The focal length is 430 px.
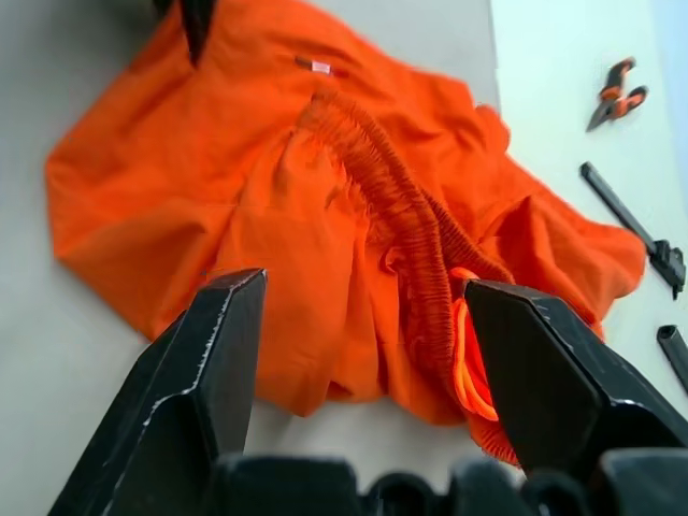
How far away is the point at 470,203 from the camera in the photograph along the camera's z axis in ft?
0.889

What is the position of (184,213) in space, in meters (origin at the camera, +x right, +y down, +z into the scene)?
(-0.056, -0.015, 0.154)

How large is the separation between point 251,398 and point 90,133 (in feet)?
0.498

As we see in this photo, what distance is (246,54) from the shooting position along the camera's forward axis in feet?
0.744

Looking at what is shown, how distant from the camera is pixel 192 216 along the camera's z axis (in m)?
0.153

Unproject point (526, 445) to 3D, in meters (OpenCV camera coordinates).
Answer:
(0.033, 0.034, 0.076)

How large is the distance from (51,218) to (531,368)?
0.583 feet

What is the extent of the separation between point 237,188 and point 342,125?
2.42 inches

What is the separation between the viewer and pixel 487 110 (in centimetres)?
30.3

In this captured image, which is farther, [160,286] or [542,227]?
[542,227]

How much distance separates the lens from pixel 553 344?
0.223 ft

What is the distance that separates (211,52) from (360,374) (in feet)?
0.576

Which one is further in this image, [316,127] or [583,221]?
[583,221]

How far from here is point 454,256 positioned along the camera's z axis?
0.213m

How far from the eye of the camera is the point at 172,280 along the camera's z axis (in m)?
0.162

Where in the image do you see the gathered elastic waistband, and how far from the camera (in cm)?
(403, 231), 22.3 cm

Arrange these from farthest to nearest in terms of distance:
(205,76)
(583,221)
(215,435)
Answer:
1. (583,221)
2. (205,76)
3. (215,435)

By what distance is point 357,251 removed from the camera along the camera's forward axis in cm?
20.7
